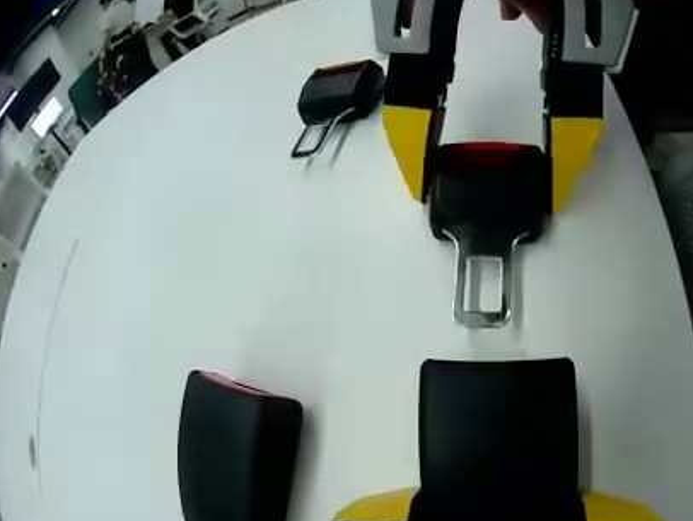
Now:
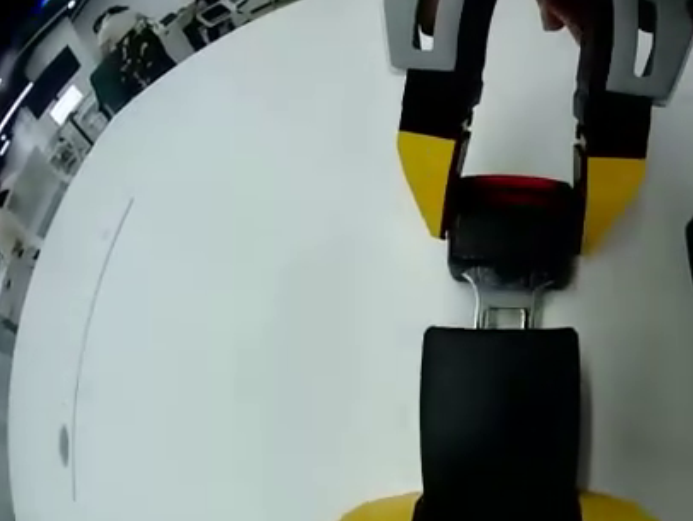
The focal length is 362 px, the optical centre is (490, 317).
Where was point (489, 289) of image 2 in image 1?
moved
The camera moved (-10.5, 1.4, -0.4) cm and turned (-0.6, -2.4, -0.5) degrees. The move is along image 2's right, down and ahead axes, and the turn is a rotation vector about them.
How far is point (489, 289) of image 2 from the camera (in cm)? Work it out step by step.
Match in image 1: it moved, so can't triangulate
Depth by eye: about 14.4 cm
